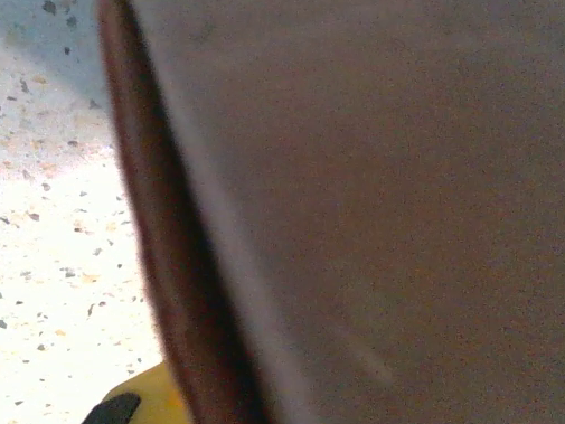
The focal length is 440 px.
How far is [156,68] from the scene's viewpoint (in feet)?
0.29

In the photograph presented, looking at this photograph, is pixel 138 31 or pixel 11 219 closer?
pixel 138 31

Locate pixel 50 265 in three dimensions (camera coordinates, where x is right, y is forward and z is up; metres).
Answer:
(-0.063, 0.118, -0.015)

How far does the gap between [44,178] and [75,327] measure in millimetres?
55

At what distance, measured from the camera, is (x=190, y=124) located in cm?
9.3

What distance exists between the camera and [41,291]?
0.401ft

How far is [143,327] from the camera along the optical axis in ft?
0.47

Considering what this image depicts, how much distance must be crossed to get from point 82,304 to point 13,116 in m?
0.06

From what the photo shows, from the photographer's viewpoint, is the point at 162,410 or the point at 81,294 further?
the point at 81,294

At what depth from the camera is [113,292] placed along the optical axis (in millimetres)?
130

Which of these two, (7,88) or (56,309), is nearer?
(7,88)

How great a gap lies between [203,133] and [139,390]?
0.171 feet

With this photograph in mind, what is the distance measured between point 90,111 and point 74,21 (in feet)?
0.06

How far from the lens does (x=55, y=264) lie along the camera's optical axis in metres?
0.12

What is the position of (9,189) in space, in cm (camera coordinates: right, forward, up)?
(-6.5, 10.1, 0.5)

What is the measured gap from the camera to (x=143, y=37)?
8.6 cm

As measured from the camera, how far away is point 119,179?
10.8cm

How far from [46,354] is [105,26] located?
0.10 meters

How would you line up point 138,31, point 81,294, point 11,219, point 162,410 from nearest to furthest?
point 162,410
point 138,31
point 11,219
point 81,294

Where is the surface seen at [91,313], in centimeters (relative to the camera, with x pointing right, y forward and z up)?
(-5.9, 13.3, -3.1)

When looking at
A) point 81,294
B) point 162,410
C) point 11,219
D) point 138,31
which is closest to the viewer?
point 162,410

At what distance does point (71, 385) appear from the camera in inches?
5.93

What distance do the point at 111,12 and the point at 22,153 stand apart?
0.04 metres
